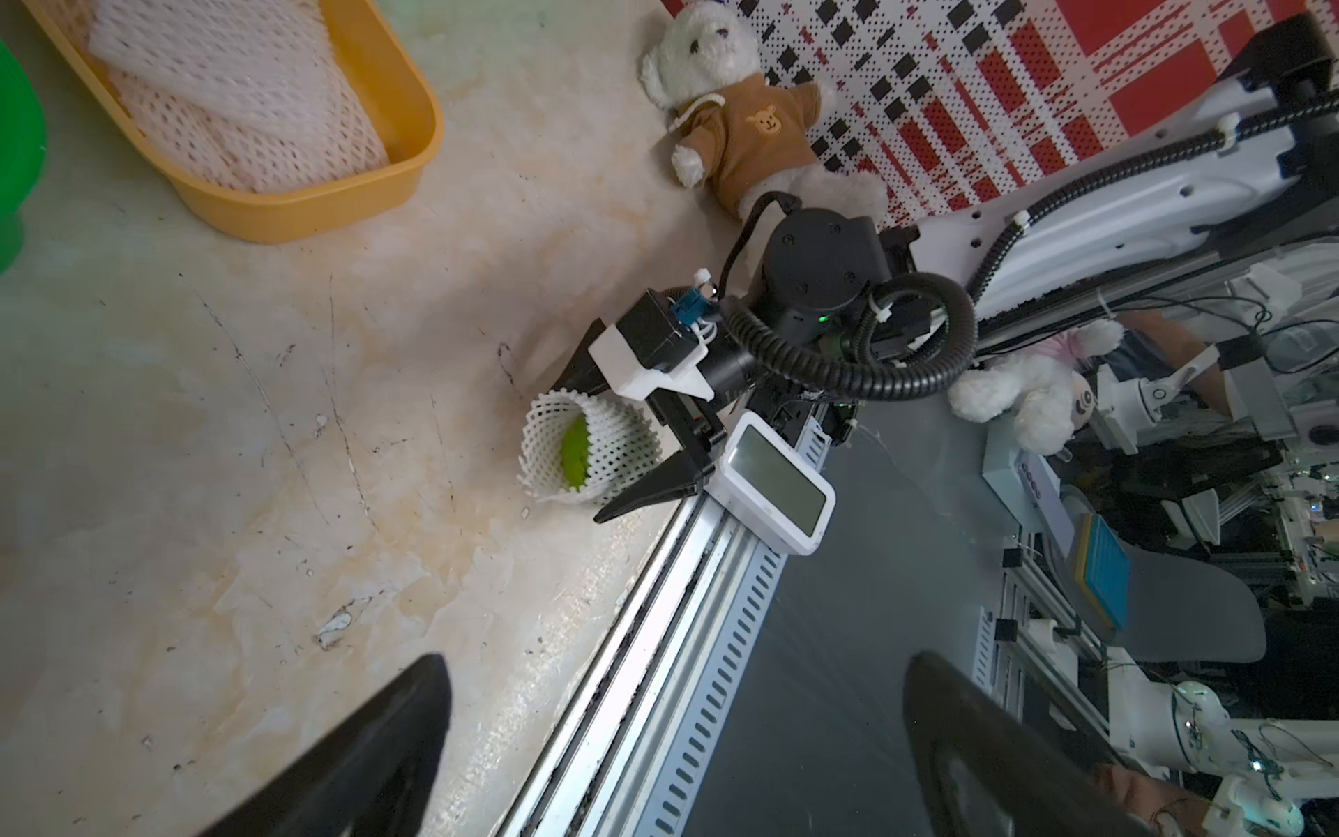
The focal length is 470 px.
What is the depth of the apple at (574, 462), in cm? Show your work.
True size ~ 4.8 cm
Edges: (573, 488), (576, 416)
Size in the image = sqrt((576 - 573)**2 + (488 - 416)**2) = 72 px
Depth = focal length * true size / size in the image = 470 * 4.8 / 72 = 31.3 cm
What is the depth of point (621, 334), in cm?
23.7
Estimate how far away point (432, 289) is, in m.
0.362
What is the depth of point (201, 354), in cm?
28.0
